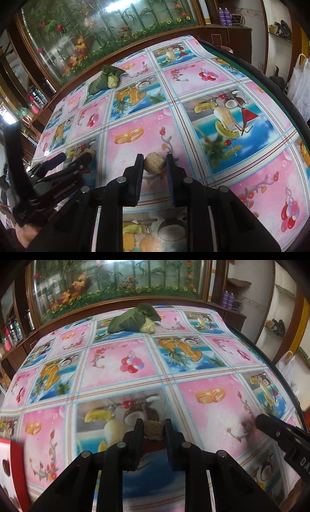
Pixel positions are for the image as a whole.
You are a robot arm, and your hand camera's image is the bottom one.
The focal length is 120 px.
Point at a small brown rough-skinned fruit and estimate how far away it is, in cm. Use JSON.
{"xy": [154, 431], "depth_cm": 11.7}
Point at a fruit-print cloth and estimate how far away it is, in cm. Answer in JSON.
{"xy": [203, 419], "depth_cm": 13.8}
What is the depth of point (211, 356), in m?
0.22
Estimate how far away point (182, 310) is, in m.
0.35
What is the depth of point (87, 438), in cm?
11.8
